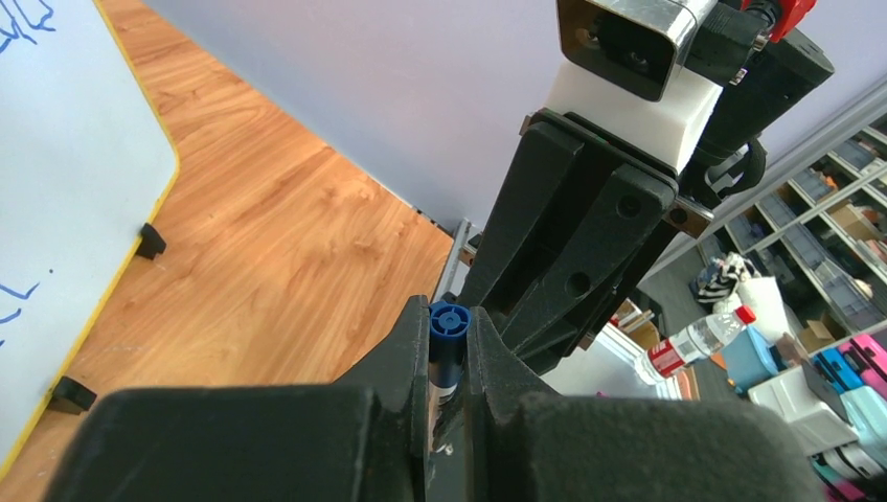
Moving straight along its axis, the tool tip reaches the level of the whiteboard located at column 87, row 154 after 20 centimeters.
Laterally, the whiteboard located at column 87, row 154 lies away from the gripper tips by 29 centimeters to the left.
From the fingertips, the distance to the blue marker cap comes to 2 centimeters.
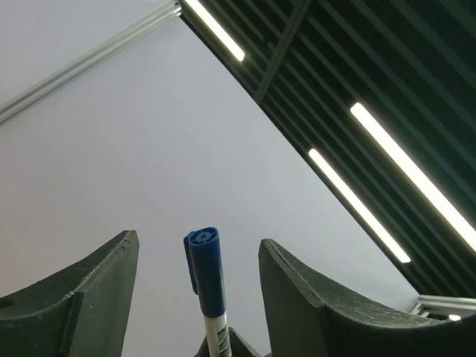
From the fingertips, the distance to the blue marker cap located at column 203, row 238 comes to 3 centimeters.
